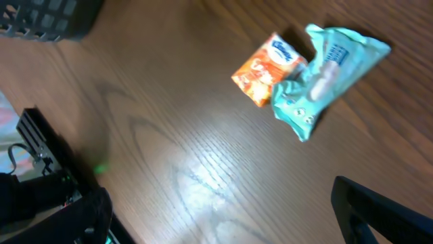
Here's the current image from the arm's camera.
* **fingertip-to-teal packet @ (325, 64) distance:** 7.4 in.
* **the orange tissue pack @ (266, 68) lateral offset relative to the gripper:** 2.3 in to the right.
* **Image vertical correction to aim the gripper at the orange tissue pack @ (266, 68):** Up.
